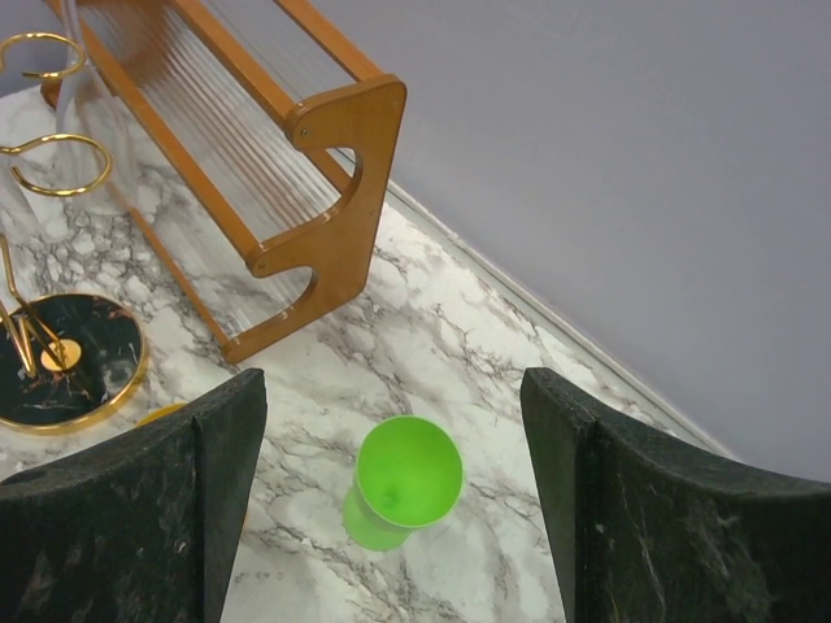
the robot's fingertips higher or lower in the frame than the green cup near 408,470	higher
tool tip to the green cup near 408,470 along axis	10.2 centimetres
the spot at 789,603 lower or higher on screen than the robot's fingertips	lower
